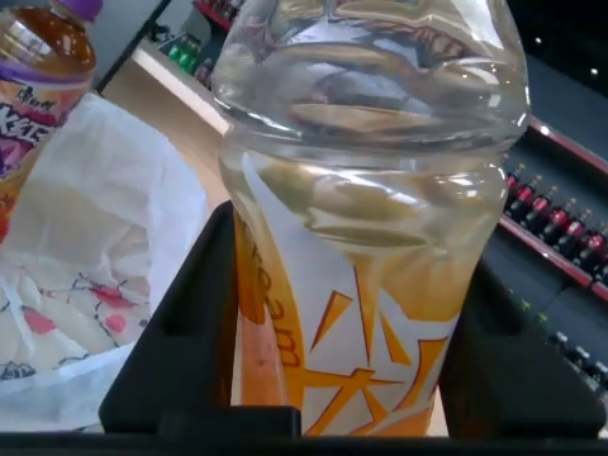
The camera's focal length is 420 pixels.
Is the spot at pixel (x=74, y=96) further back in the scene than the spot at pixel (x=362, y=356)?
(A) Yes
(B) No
A

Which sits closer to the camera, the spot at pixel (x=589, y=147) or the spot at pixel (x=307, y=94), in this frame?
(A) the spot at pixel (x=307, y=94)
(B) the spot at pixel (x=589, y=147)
A

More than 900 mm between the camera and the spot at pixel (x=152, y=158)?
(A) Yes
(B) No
B

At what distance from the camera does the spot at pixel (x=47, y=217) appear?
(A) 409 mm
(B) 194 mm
A

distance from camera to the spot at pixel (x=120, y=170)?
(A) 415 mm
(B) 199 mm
A

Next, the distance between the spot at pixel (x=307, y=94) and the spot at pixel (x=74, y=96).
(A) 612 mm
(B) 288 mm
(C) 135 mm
B

